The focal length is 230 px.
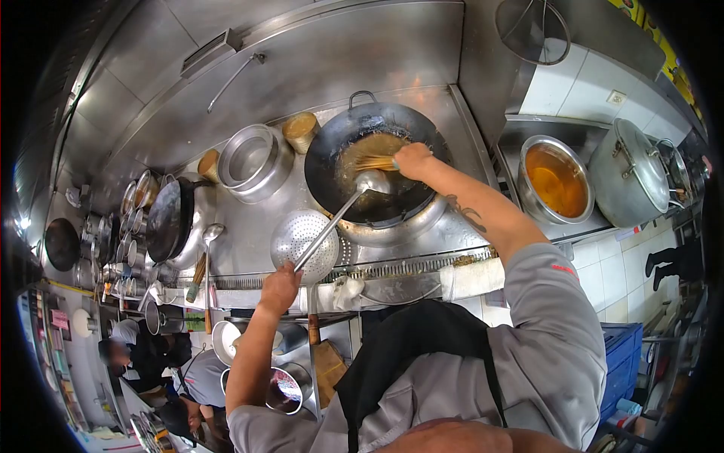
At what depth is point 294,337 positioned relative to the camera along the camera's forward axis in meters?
0.647

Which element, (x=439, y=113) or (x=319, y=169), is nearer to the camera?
(x=319, y=169)

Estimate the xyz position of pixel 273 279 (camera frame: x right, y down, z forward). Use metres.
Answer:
(-0.211, 0.114, 0.500)

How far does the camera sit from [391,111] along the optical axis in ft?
2.438

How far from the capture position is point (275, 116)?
0.983m

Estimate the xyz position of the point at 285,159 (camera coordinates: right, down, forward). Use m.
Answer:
(-0.351, -0.319, 0.961)

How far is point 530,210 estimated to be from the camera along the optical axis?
1.937 feet

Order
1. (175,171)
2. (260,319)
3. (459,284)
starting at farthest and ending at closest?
(175,171) → (459,284) → (260,319)

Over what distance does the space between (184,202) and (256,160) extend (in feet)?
1.363

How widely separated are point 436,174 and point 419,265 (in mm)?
423

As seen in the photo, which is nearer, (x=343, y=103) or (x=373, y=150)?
(x=373, y=150)

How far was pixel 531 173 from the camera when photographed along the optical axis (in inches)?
23.94

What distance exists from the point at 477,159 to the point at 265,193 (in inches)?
36.90

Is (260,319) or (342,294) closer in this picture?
(260,319)

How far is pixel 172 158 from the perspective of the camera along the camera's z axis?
106.7 cm

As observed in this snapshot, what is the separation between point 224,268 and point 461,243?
1032 millimetres

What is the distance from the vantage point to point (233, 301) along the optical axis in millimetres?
812

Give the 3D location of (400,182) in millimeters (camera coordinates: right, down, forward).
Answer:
(112, -151, 710)

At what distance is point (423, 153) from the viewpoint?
1.549 feet

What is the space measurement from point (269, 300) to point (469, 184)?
46.6 cm

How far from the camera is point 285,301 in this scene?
0.471m

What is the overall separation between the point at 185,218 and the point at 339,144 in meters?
0.819

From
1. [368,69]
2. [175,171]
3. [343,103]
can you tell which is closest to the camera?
[368,69]
